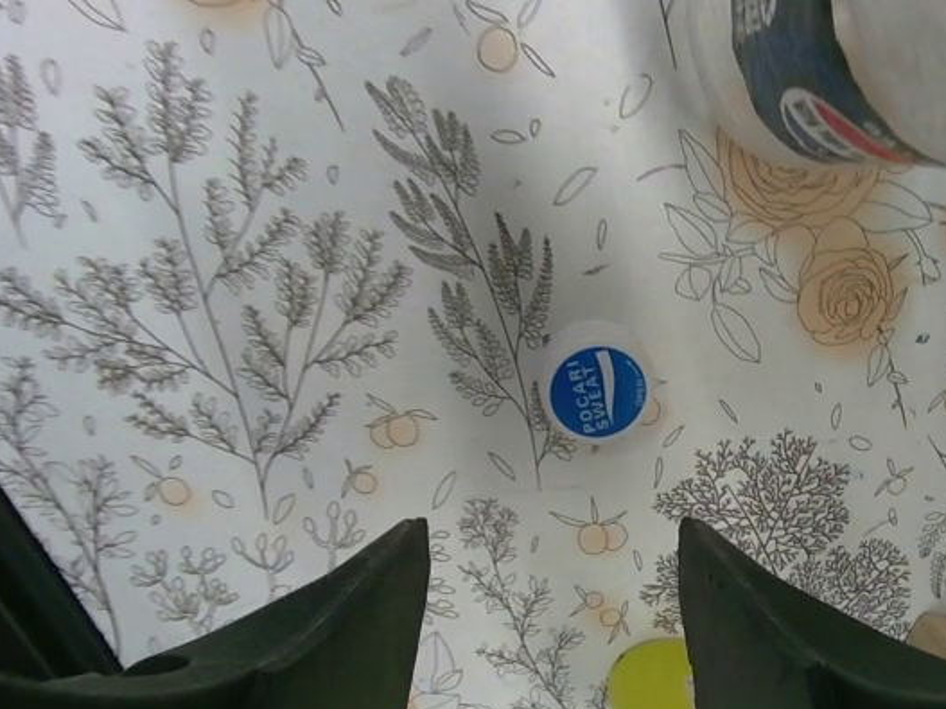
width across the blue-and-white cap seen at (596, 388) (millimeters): 26
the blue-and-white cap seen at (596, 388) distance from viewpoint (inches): 7
